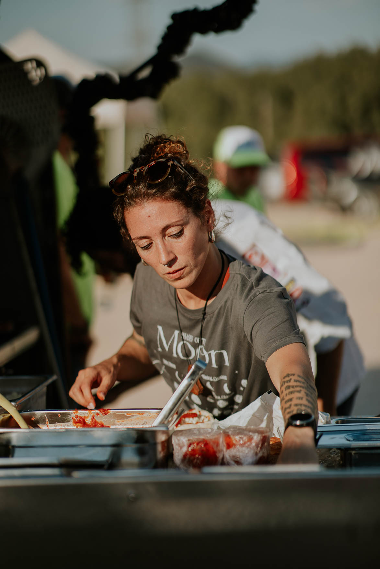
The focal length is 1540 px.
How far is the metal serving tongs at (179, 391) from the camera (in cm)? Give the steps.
Edge pixels: (202, 360), (157, 426)
Actual span ≈ 14.1 cm
Span in pixels = √((202 - 157)² + (426 - 360)²) = 80 px
Distance = focal length · actual span / span in pixels = 1540 · 14.1 / 80 = 271.4 cm
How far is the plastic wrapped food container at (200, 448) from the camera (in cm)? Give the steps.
Edge pixels: (173, 448), (223, 448)
Actual span ≈ 8.6 cm
Span in pixels = 223 - 173 = 50 px
Distance = focal length · actual span / span in pixels = 1540 · 8.6 / 50 = 264.9 cm
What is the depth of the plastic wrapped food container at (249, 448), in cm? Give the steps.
Edge pixels: (223, 445), (269, 445)
Actual span ≈ 8.0 cm
Span in pixels = 269 - 223 = 46 px
Distance = focal length · actual span / span in pixels = 1540 · 8.0 / 46 = 267.8 cm
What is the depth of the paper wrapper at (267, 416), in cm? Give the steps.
Edge pixels: (218, 424), (330, 419)
Actual span ≈ 20.6 cm
Span in pixels = √((330 - 218)² + (424 - 419)²) = 112 px
Distance = focal length · actual span / span in pixels = 1540 · 20.6 / 112 = 283.3 cm
